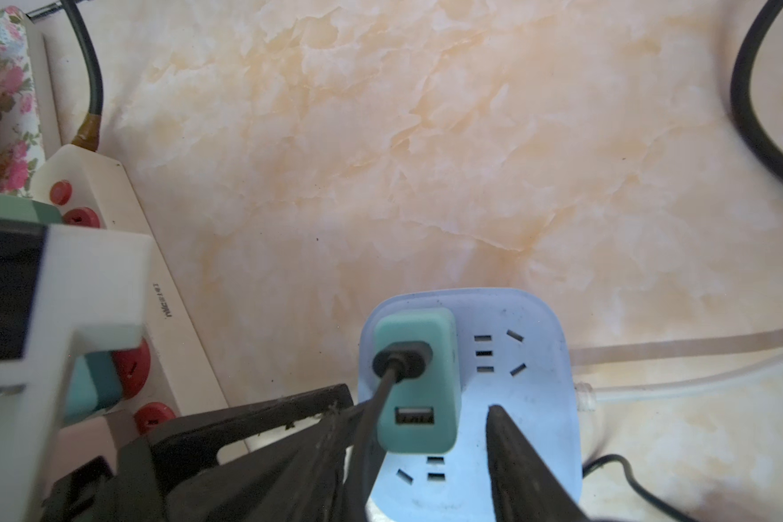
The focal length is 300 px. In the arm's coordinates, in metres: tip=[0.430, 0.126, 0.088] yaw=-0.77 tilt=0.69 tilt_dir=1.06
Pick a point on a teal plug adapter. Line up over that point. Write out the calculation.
Teal plug adapter: at (436, 387)
Where the gripper would land: (418, 426)
Offset right in the picture ≈ 0.007 m
Offset up in the picture ≈ 0.012 m
Picture right, in the arm's axes = (cos(yaw), sin(yaw)) = (cos(-0.77), sin(-0.77)) = (0.718, -0.696)
Picture up, in the arm's axes = (-sin(yaw), cos(yaw)) = (0.696, 0.718)
Move = offset right × picture right + offset up × picture up = 0.007 × (0.718, -0.696) + 0.012 × (0.696, 0.718) = (0.013, 0.004) m
Target = tip + move = (0.430, 0.126) + (0.013, 0.004) = (0.443, 0.130) m
Length of the move = √(0.013² + 0.004²) = 0.014 m
Already lined up (within 0.02 m)? 0.014 < 0.02, so yes
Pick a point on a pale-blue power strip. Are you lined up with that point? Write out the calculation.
Pale-blue power strip: at (513, 350)
Where the gripper would land: (418, 426)
Offset right in the picture ≈ 0.035 m
Offset up in the picture ≈ 0.020 m
Picture right, in the arm's axes = (cos(yaw), sin(yaw)) = (cos(-0.77), sin(-0.77)) = (0.718, -0.696)
Picture up, in the arm's axes = (-sin(yaw), cos(yaw)) = (0.696, 0.718)
Move = offset right × picture right + offset up × picture up = 0.035 × (0.718, -0.696) + 0.020 × (0.696, 0.718) = (0.039, -0.010) m
Target = tip + move = (0.430, 0.126) + (0.039, -0.010) = (0.469, 0.116) m
Length of the move = √(0.039² + (-0.010)²) = 0.040 m
Lined up (within 0.02 m)? 0.040 ≥ 0.02, so no
